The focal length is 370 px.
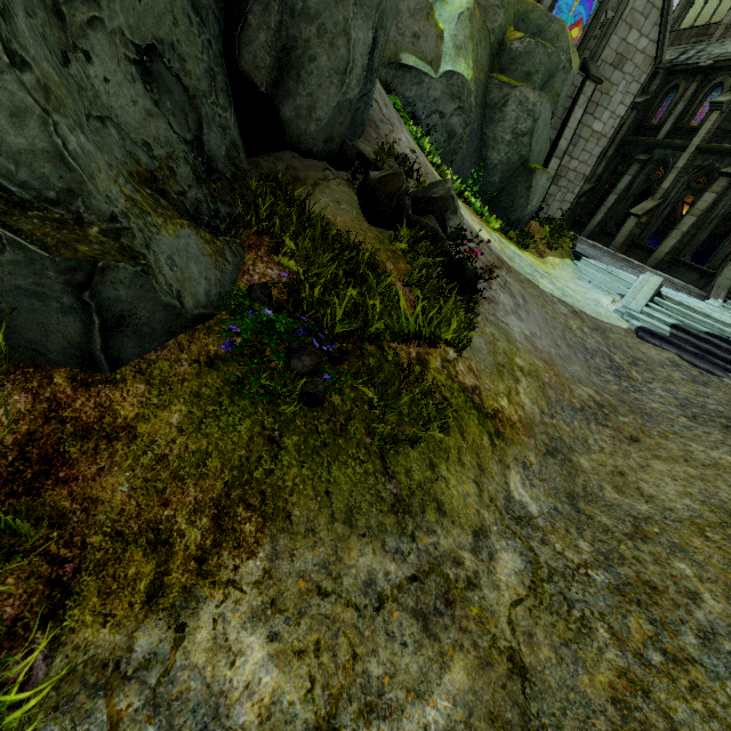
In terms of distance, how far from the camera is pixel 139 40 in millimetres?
3217

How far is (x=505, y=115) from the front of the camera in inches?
467

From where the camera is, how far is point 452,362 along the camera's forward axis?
468 centimetres

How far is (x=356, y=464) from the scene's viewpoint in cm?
298

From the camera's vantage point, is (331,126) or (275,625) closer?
(275,625)

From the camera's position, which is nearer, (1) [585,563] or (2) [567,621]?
(2) [567,621]

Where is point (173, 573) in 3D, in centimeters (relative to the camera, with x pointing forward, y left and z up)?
(193, 101, -110)

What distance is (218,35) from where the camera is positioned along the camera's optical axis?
159 inches

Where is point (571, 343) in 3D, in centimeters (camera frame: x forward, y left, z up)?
(807, -455, 49)

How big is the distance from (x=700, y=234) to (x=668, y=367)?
1323cm

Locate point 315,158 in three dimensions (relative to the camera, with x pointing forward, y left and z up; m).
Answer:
(5.02, 0.68, 2.85)

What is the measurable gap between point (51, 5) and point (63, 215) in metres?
1.64

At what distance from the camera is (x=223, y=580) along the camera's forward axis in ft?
6.66

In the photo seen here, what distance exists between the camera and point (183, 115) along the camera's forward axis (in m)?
3.70

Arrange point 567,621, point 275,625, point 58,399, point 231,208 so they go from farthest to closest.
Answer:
1. point 231,208
2. point 567,621
3. point 58,399
4. point 275,625

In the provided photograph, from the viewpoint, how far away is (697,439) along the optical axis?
578 centimetres

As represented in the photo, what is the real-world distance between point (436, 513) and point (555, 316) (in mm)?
7184

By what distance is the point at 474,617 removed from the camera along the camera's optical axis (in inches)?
106

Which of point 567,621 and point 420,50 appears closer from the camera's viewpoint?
point 567,621

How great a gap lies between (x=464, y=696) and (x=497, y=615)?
63 cm

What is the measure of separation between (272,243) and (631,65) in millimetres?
20240

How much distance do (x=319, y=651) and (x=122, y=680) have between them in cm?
95

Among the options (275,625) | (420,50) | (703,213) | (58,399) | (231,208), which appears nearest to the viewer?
(275,625)
